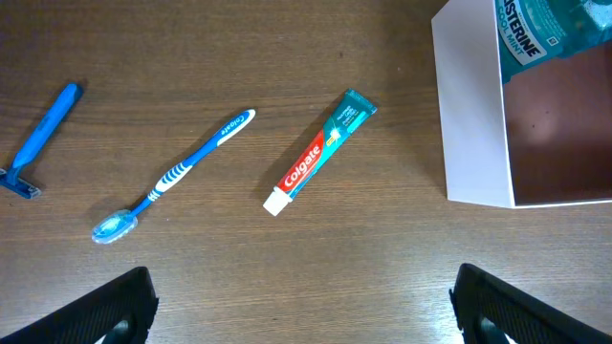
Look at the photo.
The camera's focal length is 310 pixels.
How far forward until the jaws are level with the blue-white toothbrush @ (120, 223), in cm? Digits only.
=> 16.2
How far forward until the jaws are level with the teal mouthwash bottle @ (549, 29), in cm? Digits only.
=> 16.3
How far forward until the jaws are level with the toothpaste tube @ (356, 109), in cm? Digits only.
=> 23.1
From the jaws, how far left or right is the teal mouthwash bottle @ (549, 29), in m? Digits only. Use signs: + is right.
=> 0.167
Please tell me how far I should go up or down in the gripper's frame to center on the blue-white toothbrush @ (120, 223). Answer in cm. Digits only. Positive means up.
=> -9.4
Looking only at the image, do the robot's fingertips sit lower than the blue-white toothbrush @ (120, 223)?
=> Yep.
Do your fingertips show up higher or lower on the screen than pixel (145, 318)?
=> Higher.
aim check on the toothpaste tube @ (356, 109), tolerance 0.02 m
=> Nope.
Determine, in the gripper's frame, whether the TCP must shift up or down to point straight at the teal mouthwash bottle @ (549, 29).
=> up
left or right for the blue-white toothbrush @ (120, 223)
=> left
